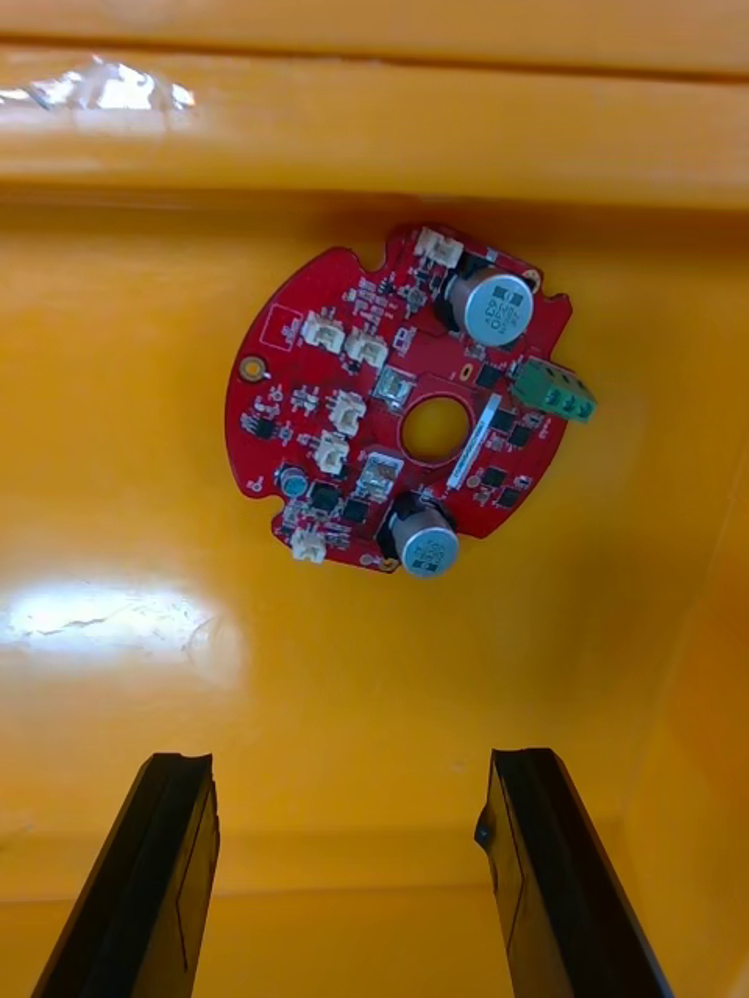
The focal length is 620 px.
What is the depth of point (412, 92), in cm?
7.9
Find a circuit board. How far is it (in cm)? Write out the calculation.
Location: (403, 404)
Endpoints: (271, 525), (531, 265)
Apparent size = sqrt((531 - 271)**2 + (525 - 265)**2) = 368 px
Physical size ~ 9.2 cm
Depth = focal length * physical size / apparent size = 620 * 9.2 / 368 = 15.5 cm
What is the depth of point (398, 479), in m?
0.16
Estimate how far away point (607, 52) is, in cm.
7.7
